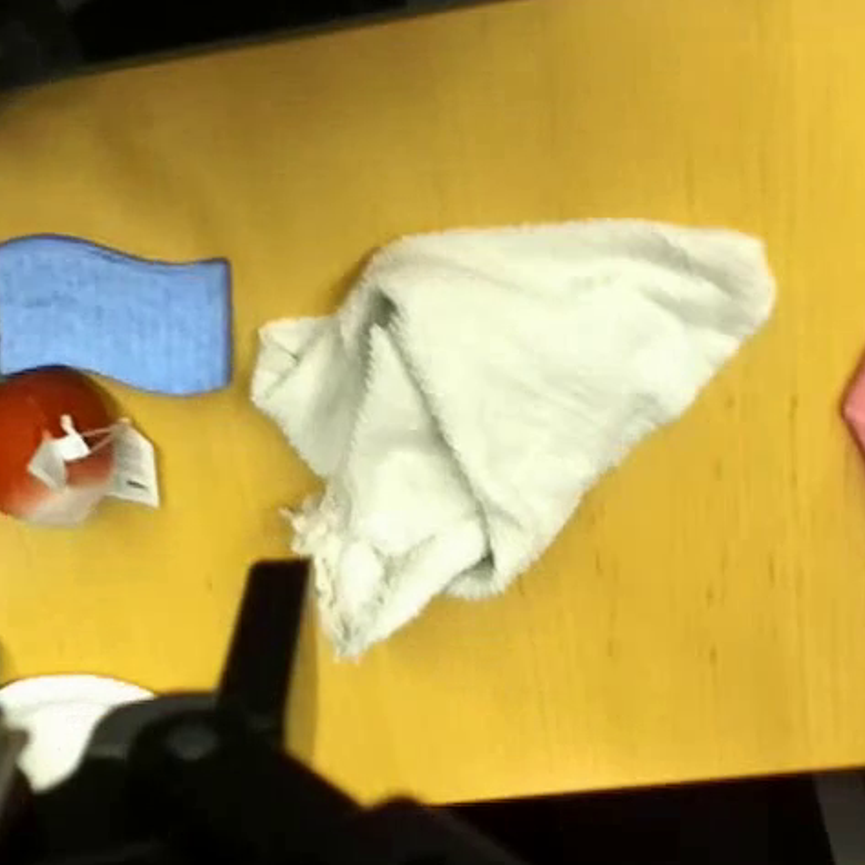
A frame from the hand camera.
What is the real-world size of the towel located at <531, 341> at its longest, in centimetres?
About 23.4 cm
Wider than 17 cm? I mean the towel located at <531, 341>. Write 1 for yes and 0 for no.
0
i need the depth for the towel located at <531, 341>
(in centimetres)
About 59.9 cm
